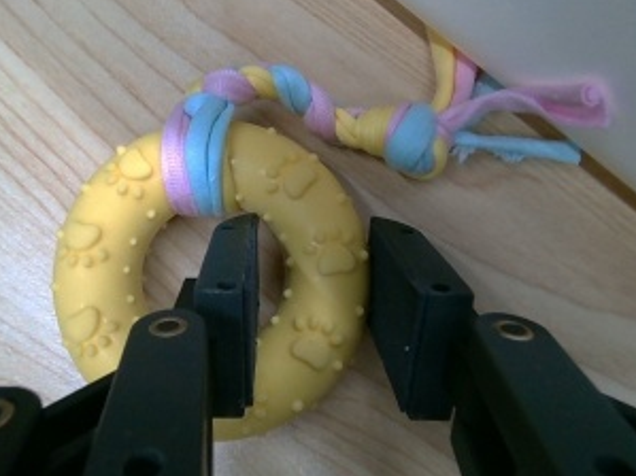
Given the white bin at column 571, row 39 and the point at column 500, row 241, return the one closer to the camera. white bin at column 571, row 39
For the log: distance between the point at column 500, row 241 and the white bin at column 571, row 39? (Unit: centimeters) 4.6
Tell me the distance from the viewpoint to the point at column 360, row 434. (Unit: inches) 4.2
